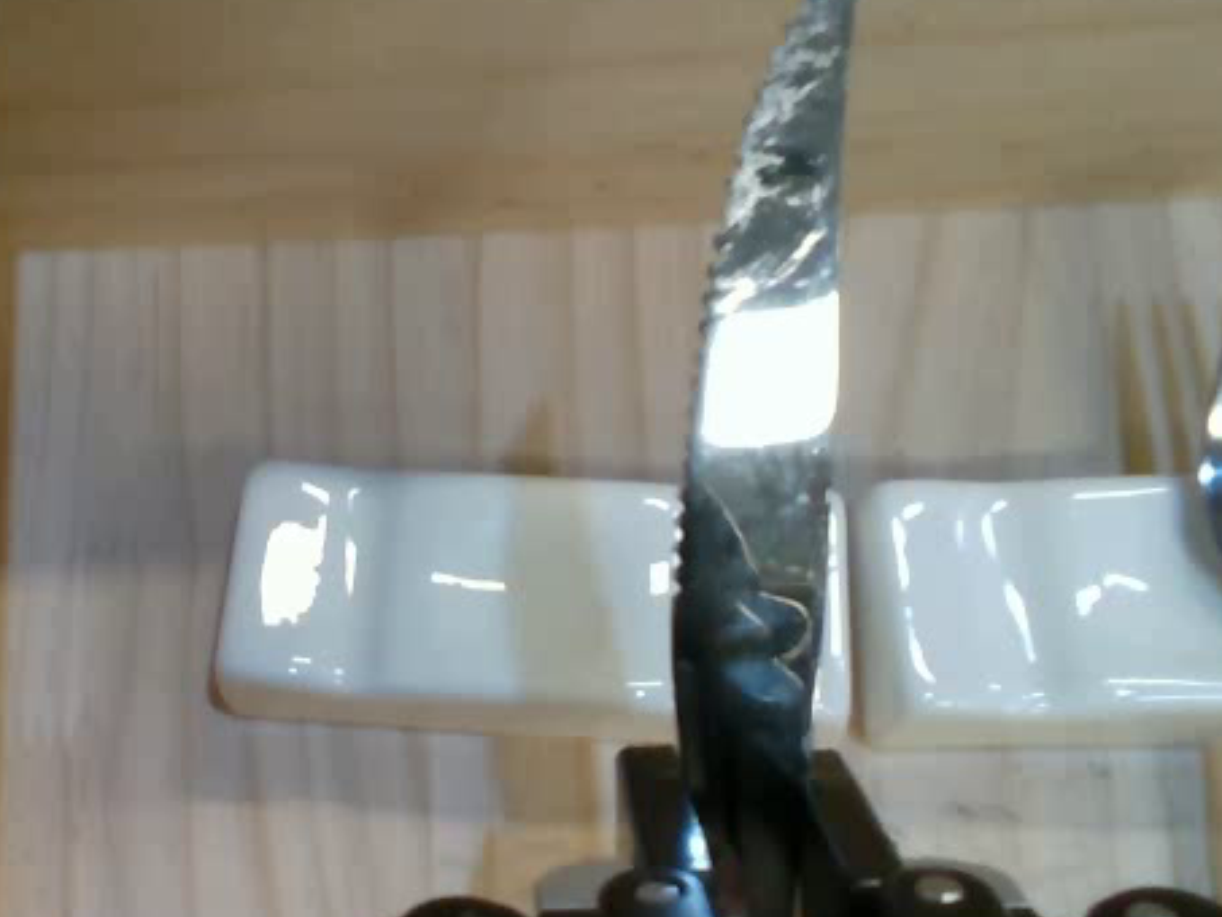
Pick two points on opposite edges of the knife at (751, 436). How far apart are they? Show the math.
Real size ≈ 1.3 cm
Endpoints: (692, 432), (827, 442)
Size in pixels = √((827 − 692)² + (442 − 432)²) = 135 px
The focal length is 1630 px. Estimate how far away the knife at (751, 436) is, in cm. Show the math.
Depth = focal length × real size / size in pixels = 1630 × 1.3 / 135 = 15.7 cm
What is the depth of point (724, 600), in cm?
16.2
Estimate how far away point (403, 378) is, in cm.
30.4
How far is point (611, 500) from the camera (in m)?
0.276
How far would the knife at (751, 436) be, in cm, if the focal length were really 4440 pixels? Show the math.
Depth = focal length × real size / size in pixels = 4440 × 1.3 / 135 = 42.8 cm
